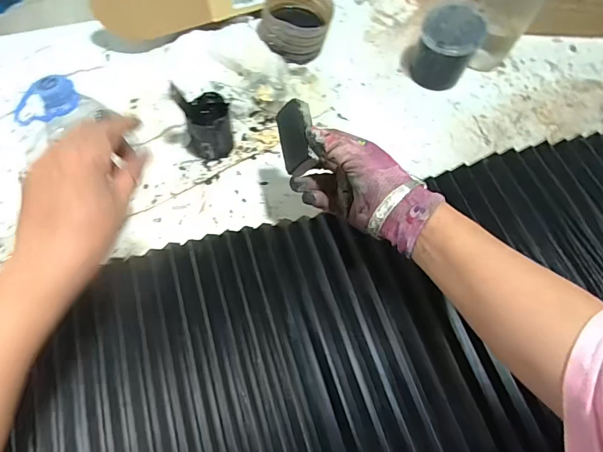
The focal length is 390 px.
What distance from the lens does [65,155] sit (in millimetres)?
248

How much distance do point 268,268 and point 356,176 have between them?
132 millimetres

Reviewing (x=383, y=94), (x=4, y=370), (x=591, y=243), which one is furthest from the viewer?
(x=383, y=94)

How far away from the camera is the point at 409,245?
346 mm

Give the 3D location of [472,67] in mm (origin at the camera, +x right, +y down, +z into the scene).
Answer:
(266, -247, 641)

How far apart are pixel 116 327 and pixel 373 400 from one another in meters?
0.256

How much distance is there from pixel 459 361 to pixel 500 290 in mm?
116

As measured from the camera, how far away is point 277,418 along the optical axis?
0.347m

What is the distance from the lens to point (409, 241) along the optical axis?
34.4cm

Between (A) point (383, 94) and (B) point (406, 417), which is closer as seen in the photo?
(B) point (406, 417)

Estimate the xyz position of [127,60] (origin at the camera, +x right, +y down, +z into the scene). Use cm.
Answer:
(-26.7, -25.3, 59.3)

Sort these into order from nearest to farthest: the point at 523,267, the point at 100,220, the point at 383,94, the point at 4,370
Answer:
1. the point at 4,370
2. the point at 100,220
3. the point at 523,267
4. the point at 383,94

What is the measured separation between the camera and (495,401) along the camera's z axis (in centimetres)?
36.8

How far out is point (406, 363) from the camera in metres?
0.376

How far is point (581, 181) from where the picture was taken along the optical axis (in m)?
0.495

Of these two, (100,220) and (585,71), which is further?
(585,71)

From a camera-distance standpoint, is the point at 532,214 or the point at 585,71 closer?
the point at 532,214

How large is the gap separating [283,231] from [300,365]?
0.471 feet

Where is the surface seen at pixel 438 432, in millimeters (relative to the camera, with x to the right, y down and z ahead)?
(122, 185, 350)

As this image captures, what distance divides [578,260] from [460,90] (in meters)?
0.299

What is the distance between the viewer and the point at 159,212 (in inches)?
18.80

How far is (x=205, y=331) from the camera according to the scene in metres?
0.372

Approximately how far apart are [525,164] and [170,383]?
47.8 cm
